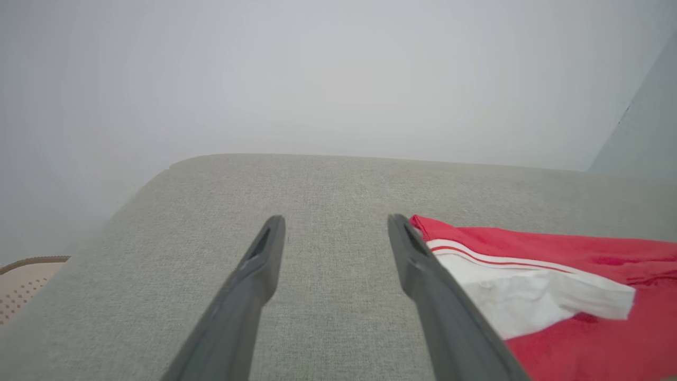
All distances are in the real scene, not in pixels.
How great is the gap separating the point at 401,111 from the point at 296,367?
1.831 feet

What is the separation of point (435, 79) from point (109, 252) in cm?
64.2

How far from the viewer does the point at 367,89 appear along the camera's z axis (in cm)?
58.7

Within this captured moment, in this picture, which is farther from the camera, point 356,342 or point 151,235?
point 151,235

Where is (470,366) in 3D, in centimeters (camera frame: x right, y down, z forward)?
(2.8, 3.9, 5.3)

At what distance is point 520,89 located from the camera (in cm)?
60.3

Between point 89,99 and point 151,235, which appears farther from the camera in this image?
point 89,99

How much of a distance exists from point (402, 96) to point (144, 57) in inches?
21.53

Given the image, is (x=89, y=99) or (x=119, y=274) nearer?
(x=119, y=274)

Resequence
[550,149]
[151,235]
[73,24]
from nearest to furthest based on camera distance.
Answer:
[151,235], [73,24], [550,149]

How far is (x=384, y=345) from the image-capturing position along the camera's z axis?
0.197 metres

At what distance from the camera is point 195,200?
1.173ft

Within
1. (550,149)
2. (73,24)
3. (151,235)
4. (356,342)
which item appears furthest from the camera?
(550,149)

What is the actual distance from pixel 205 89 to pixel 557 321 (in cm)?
66.4

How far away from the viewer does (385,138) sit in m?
0.651

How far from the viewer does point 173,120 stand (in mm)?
587

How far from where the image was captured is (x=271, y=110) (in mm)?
596

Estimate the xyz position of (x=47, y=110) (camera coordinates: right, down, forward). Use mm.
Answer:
(-613, -150, 522)

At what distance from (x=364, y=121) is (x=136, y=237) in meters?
0.492

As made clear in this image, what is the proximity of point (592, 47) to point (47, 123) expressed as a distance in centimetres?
122.2

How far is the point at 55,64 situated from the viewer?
1.568ft

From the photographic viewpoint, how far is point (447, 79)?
0.584 m

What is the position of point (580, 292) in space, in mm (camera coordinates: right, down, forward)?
(194, 88, 196)
